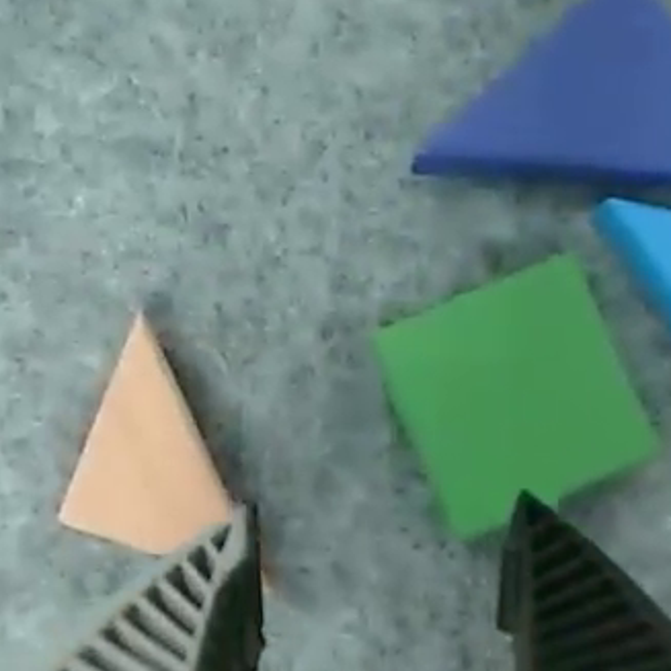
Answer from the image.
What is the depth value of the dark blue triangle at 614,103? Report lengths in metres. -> Depth: 0.15 metres.
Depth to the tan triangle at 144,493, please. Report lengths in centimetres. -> 14 centimetres or so.
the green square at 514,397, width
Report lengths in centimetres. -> About 4 centimetres.
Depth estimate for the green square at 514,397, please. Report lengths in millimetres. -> Roughly 145 millimetres from the viewpoint.
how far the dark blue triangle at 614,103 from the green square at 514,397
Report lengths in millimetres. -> Somewhere around 50 millimetres.
